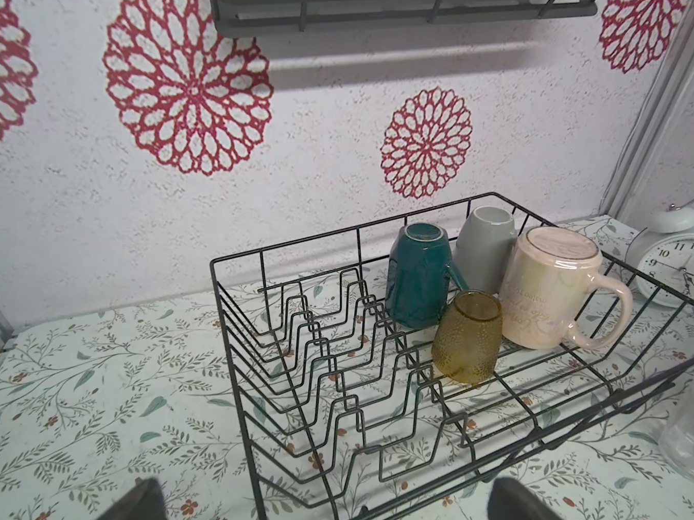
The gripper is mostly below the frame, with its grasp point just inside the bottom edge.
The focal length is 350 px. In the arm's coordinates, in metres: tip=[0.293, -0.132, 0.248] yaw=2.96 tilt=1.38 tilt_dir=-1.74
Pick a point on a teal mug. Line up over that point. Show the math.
Teal mug: at (418, 283)
Spot straight below the gripper: below the image
Error right in the image ≈ 0.093 m
Error up in the image ≈ 0.300 m
Image right, in the arm's axes = (cos(yaw), sin(yaw)) = (cos(2.96), sin(2.96)) = (-0.984, 0.181)
Image up, in the arm's axes = (-sin(yaw), cos(yaw)) = (-0.181, -0.984)
Move = error right × image right + error up × image up = 0.093 × (-0.984, 0.181) + 0.300 × (-0.181, -0.984) = (-0.146, -0.278) m
New position = tip + move = (0.293, -0.132) + (-0.146, -0.278) = (0.147, -0.410) m
Length of the move = √((-0.146)² + (-0.278)²) = 0.314 m
Lined up to begin with (within 0.02 m)? 0.314 ≥ 0.02, so no
